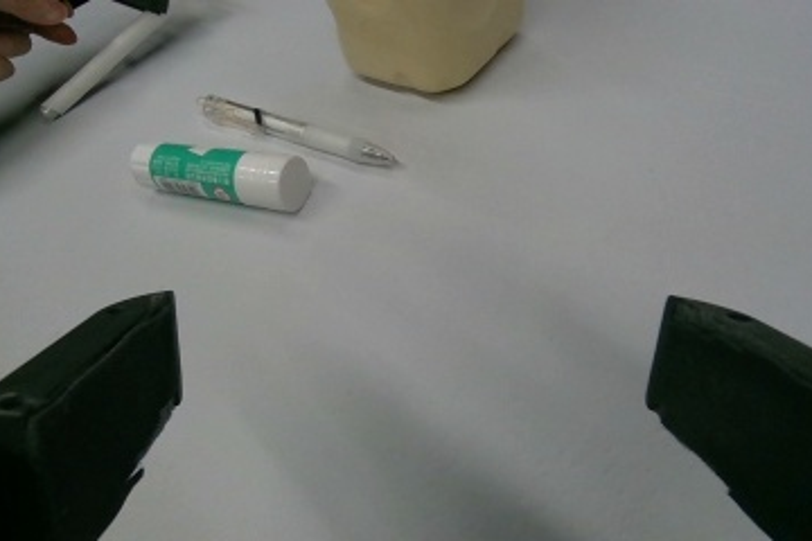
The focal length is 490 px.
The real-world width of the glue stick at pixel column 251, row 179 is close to 2cm.
